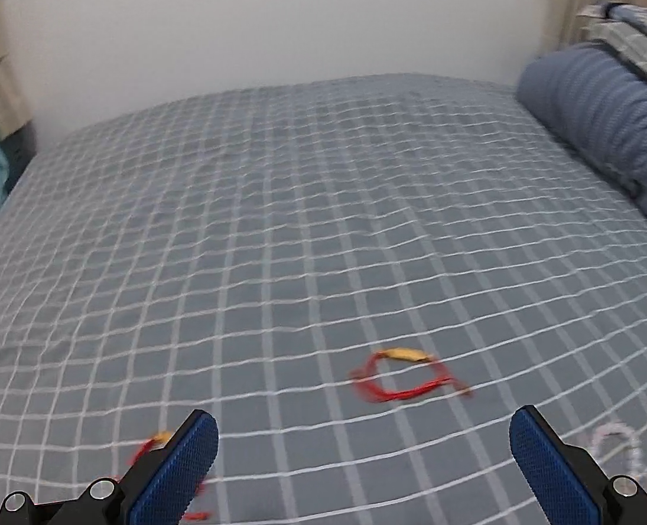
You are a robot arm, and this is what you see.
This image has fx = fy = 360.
sensor-to-point at (133, 137) distance	78.6 centimetres
camera depth of the point at (498, 449)	22.8 centimetres
the point at (358, 206)-the point at (136, 417) closer to camera	the point at (136, 417)
the point at (357, 85) distance to camera	89.0 centimetres
